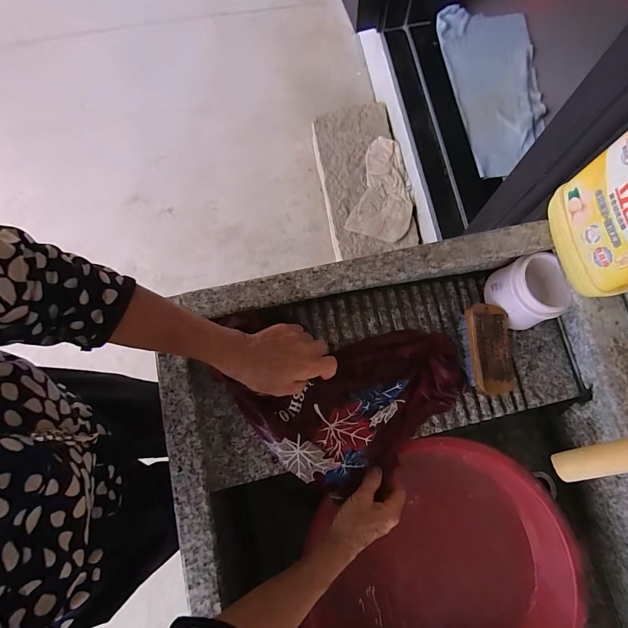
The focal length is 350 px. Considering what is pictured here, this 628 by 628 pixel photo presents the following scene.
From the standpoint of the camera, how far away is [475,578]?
478mm

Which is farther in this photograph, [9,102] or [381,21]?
[9,102]

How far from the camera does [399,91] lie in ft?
3.954

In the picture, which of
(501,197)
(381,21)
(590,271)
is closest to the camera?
(590,271)

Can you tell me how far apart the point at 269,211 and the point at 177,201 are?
34.5 cm

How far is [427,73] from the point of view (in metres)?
1.257

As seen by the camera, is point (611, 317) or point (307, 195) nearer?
point (611, 317)

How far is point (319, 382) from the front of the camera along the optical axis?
1.486ft

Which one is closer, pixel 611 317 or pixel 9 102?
pixel 611 317

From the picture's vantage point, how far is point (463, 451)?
48.1cm

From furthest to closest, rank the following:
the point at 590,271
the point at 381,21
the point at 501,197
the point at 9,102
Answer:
the point at 9,102, the point at 381,21, the point at 501,197, the point at 590,271

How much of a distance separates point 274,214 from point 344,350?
0.972 metres

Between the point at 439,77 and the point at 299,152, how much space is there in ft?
1.803

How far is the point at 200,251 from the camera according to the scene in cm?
131.1

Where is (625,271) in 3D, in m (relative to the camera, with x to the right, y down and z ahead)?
(0.330, -0.044, 0.352)

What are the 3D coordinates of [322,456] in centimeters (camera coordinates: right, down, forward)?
(1.2, 17.8, 41.7)

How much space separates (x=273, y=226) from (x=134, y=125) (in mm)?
777

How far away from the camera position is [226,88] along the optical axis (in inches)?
58.06

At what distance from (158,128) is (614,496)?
1785mm

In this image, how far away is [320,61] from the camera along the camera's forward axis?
1.551 m

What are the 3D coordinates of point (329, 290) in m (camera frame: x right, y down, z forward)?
(0.021, -0.028, 0.443)

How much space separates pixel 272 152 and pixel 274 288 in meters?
1.144

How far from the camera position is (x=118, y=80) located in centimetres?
158.6
